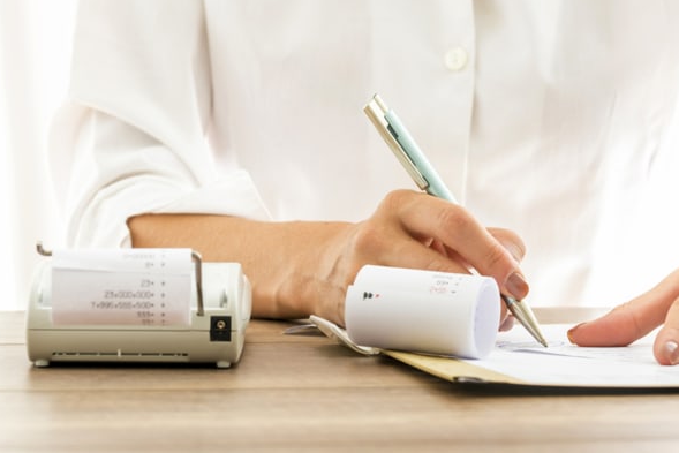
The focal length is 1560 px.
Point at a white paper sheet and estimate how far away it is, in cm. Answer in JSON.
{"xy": [121, 287], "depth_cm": 57.6}
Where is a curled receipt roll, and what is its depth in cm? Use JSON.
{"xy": [423, 311], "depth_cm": 60.1}
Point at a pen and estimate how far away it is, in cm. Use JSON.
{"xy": [431, 187], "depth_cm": 67.7}
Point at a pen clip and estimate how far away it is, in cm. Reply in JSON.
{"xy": [392, 140], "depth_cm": 65.2}
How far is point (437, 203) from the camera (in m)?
0.666
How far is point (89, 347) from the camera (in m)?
0.582
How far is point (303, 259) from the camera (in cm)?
74.4
